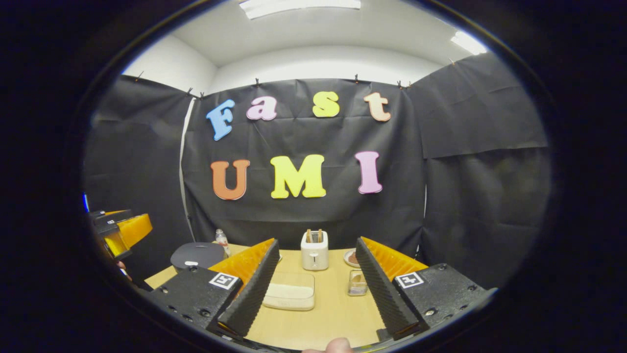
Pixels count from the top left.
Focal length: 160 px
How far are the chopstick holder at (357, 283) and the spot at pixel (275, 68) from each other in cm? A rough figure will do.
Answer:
I get 193 centimetres.
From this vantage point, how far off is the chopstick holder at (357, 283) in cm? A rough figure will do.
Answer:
42 centimetres, roughly.
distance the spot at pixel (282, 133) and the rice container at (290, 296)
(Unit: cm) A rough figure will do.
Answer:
Close to 108 centimetres.
